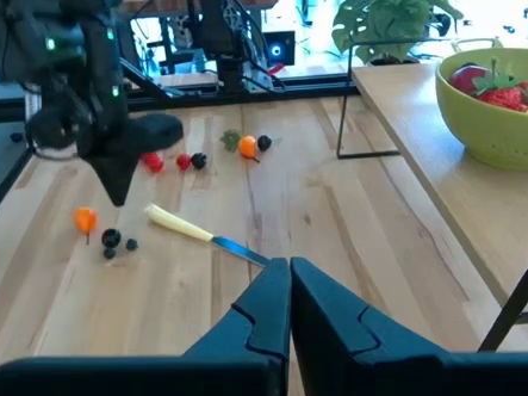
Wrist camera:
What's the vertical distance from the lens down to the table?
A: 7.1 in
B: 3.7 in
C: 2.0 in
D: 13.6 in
D
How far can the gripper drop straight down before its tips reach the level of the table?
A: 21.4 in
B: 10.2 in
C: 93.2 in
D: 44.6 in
B
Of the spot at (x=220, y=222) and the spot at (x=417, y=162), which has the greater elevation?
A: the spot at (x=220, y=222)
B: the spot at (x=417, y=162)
B
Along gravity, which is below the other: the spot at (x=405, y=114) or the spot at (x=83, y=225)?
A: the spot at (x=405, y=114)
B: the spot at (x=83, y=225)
B
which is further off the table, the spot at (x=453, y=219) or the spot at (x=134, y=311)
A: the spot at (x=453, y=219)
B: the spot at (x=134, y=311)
A
